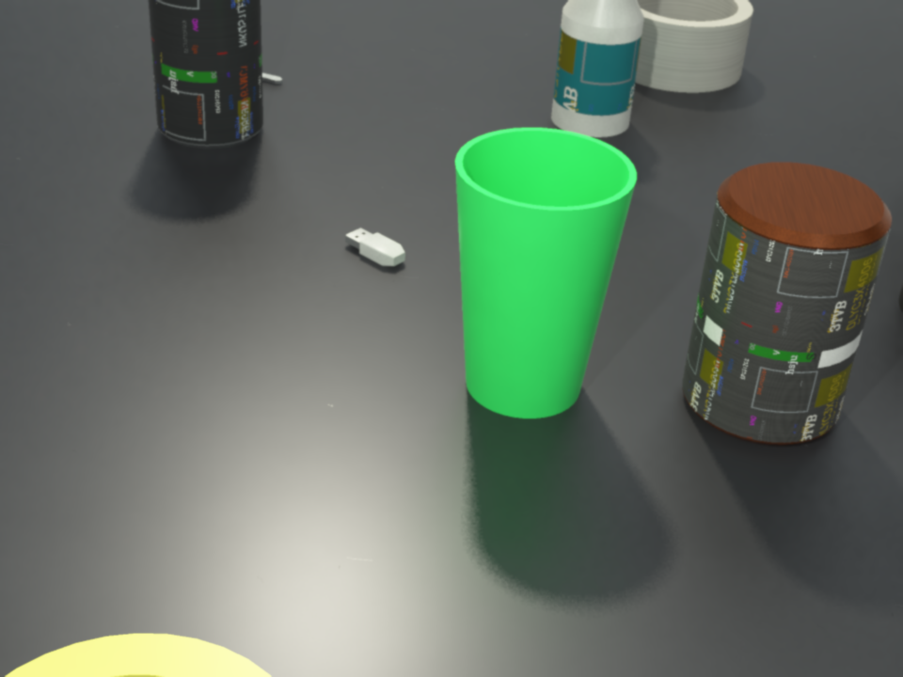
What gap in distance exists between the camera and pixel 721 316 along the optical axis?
0.589 metres

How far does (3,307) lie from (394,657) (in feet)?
0.984

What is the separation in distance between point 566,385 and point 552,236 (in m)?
0.088

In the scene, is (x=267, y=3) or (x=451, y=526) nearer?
(x=451, y=526)

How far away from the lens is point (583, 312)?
1.930 feet

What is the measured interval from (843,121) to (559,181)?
0.378 meters

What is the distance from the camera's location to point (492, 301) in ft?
1.916

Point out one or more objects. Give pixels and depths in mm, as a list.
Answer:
- cup (535, 261): 562 mm

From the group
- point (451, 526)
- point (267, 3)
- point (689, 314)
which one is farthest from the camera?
point (267, 3)

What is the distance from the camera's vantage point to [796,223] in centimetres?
55.8

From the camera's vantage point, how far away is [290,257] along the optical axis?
727mm

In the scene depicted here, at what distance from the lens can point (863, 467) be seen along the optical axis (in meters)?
0.603

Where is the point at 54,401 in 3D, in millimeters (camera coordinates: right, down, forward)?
(-180, 29, 609)

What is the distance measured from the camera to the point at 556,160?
61.3cm

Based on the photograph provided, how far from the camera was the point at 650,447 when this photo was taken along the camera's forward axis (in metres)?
0.607

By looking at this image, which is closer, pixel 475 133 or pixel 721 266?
pixel 721 266

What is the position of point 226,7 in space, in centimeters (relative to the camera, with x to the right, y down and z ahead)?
(-13.0, -19.2, 77.9)

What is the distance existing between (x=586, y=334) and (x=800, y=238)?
10.4 cm
